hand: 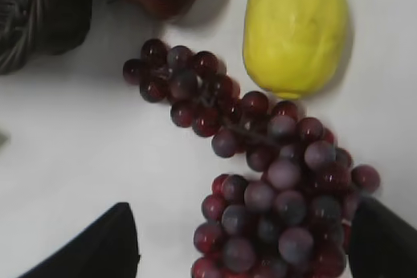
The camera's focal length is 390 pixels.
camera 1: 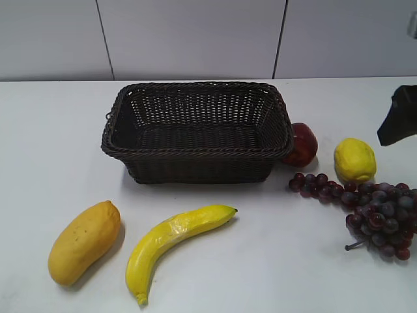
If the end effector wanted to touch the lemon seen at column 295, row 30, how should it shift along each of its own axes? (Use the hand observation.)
31 millimetres right; 43 millimetres up; 127 millimetres forward
